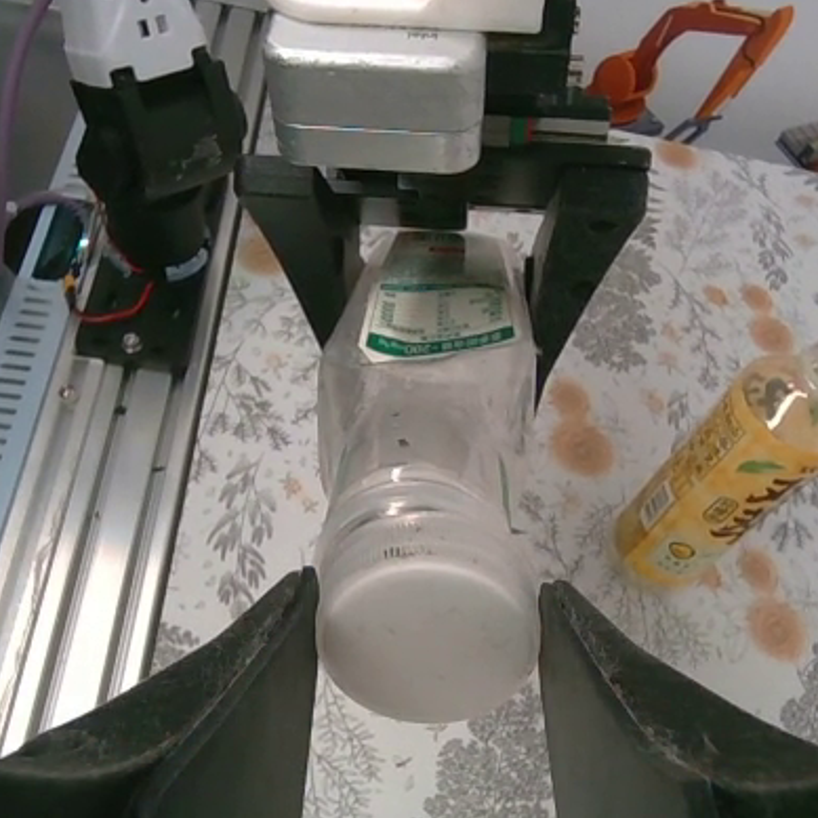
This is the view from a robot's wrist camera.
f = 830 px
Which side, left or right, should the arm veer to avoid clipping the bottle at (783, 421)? Left
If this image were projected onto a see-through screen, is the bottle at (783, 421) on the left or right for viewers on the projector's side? Right
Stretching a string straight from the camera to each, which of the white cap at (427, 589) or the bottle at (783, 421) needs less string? The white cap
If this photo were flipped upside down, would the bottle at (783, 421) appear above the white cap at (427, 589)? No
